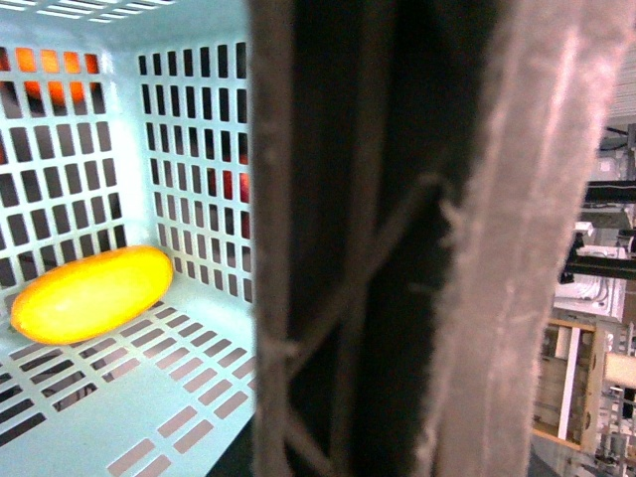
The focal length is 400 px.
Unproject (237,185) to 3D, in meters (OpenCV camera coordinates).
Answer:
(-0.058, -0.042, 0.283)

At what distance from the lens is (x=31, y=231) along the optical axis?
28.0 centimetres

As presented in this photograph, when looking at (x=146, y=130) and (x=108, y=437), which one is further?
(x=146, y=130)

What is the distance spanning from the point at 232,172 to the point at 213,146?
24mm

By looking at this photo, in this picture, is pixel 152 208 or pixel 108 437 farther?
pixel 152 208

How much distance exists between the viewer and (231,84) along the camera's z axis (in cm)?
25.9

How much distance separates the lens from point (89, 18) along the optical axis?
24.9 cm

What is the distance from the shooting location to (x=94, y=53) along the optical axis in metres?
0.286

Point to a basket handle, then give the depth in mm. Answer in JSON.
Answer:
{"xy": [211, 169], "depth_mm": 293}

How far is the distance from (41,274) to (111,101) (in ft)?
0.465

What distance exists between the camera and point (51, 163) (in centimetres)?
27.6

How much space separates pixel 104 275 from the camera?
0.967ft

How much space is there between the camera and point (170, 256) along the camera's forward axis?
1.158ft

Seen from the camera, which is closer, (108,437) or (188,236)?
(108,437)

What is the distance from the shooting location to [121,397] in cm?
25.4

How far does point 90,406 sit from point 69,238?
131mm

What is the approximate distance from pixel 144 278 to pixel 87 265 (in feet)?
0.135

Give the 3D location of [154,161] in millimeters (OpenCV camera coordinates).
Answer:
(-135, -68, 326)
